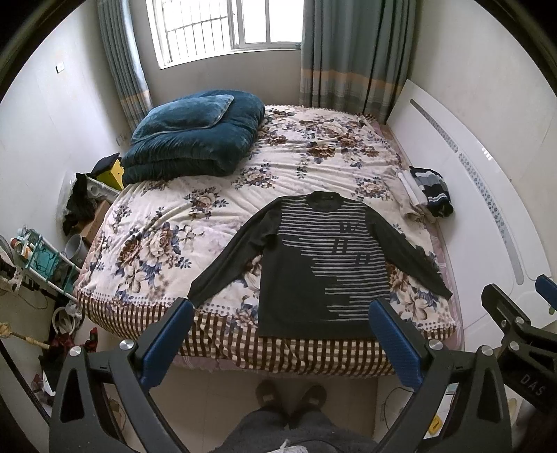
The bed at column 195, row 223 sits 90.5 cm from the camera.
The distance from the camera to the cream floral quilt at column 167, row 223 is 90.3 cm.
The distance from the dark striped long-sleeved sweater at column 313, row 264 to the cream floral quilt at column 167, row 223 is 68.4 cm.
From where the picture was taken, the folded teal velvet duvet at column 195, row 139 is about 94.9 cm away.
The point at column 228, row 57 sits 135.5 cm from the camera.
